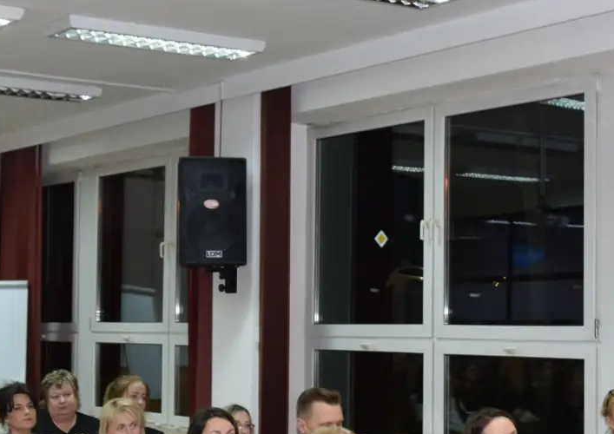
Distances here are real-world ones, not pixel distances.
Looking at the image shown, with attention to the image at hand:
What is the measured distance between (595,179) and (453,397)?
1.62 m

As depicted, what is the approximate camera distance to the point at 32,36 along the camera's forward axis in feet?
23.0

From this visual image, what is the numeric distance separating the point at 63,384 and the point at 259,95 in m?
2.47

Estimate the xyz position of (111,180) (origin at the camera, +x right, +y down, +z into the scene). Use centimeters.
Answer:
(-166, -31, 1036)

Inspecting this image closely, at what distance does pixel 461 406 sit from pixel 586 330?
1078 millimetres

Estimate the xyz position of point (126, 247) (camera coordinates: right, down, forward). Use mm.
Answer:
(-1522, 262, 10207)

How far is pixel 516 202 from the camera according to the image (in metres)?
6.95

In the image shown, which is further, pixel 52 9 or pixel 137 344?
pixel 137 344

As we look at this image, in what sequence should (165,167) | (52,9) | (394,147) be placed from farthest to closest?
(165,167)
(394,147)
(52,9)

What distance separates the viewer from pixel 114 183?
33.9ft

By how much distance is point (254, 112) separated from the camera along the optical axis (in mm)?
7990

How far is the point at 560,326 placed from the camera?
6.54 metres

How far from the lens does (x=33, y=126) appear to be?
10203mm

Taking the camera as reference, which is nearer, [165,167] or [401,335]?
[401,335]

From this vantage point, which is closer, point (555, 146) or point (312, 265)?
point (555, 146)

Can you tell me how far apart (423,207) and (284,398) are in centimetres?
160

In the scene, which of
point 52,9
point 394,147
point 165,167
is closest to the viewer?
point 52,9

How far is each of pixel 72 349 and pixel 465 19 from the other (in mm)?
5424

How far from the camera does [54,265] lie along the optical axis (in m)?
10.8

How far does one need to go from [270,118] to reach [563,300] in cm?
239

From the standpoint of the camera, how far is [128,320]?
10024mm

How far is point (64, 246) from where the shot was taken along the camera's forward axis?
10781mm

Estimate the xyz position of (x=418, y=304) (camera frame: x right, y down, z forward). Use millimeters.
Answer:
(687, 540, 7455)
